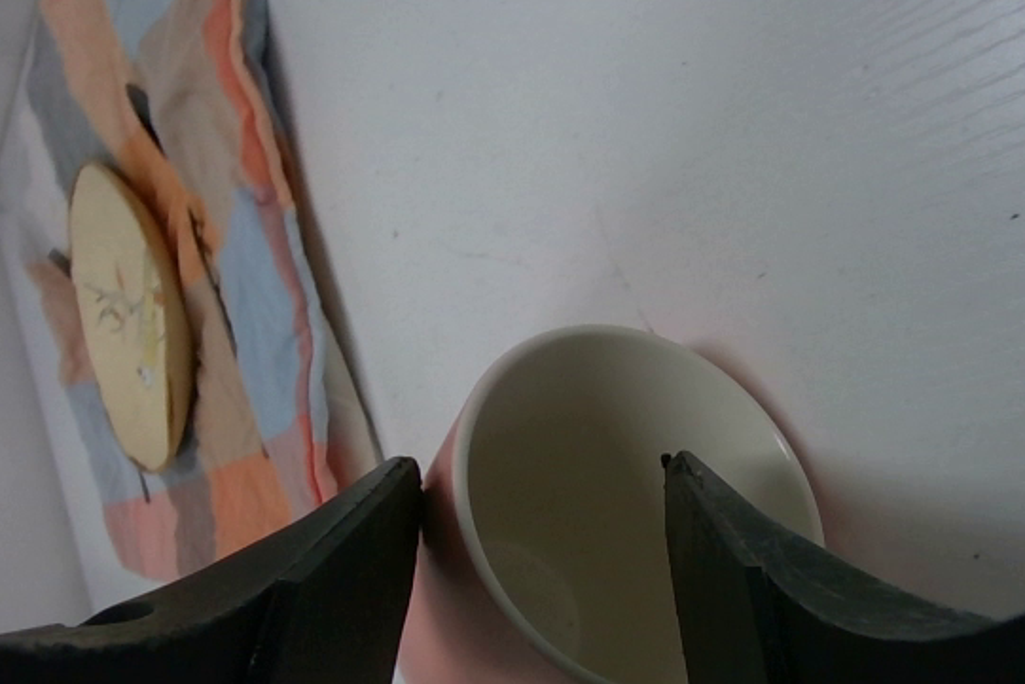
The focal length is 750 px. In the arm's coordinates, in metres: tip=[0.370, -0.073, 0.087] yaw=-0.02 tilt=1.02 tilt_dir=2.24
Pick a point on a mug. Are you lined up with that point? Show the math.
Mug: pixel (540, 645)
Where the gripper would land, going straight down: (541, 467)
Error right in the picture ≈ 0.025 m
Error up in the picture ≈ -0.018 m
Picture right, in the arm's axes = (cos(yaw), sin(yaw)) = (cos(-0.02), sin(-0.02)) = (1.000, -0.020)
Picture up, in the arm's axes = (-sin(yaw), cos(yaw)) = (0.020, 1.000)
Move = error right × picture right + error up × picture up = 0.025 × (1.000, -0.020) + (-0.018) × (0.020, 1.000) = (0.025, -0.018) m
New position = tip + move = (0.370, -0.073) + (0.025, -0.018) = (0.395, -0.091) m
Length of the move = √(0.025² + (-0.018)²) = 0.031 m
Lined up (within 0.02 m)? 0.031 ≥ 0.02, so no
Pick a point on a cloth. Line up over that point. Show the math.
Cloth: pixel (144, 80)
Where the gripper would land, going straight down: (541, 467)
Error right in the picture ≈ -0.308 m
Error up in the picture ≈ 0.129 m
Picture right, in the arm's axes = (cos(yaw), sin(yaw)) = (cos(-0.02), sin(-0.02)) = (1.000, -0.020)
Picture up, in the arm's axes = (-sin(yaw), cos(yaw)) = (0.020, 1.000)
Move = error right × picture right + error up × picture up = -0.308 × (1.000, -0.020) + 0.129 × (0.020, 1.000) = (-0.305, 0.135) m
New position = tip + move = (0.370, -0.073) + (-0.305, 0.135) = (0.065, 0.062) m
Length of the move = √((-0.305)² + 0.135²) = 0.334 m
Already lined up (within 0.02 m)? 0.334 ≥ 0.02, so no
